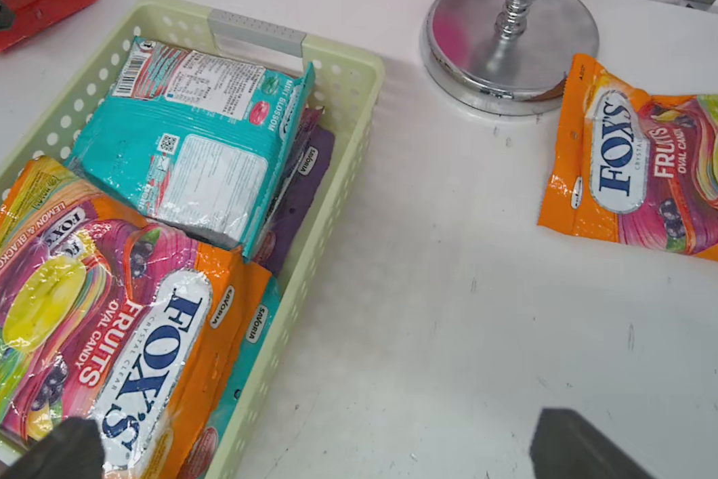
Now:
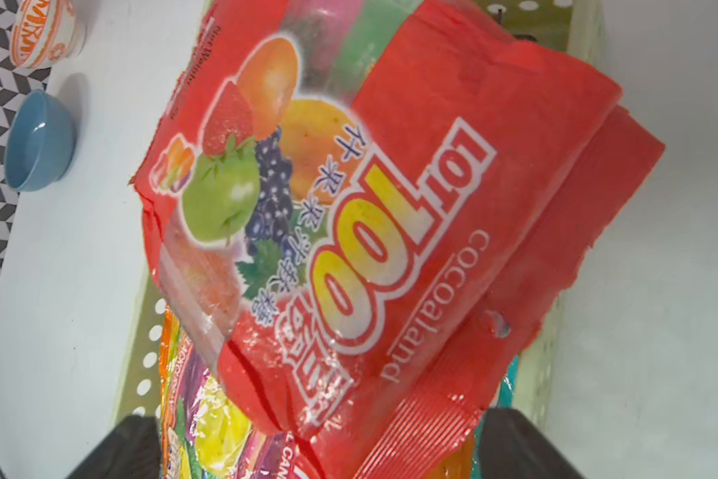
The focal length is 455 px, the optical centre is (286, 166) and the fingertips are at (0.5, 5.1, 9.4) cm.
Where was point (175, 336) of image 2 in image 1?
[4, 237]
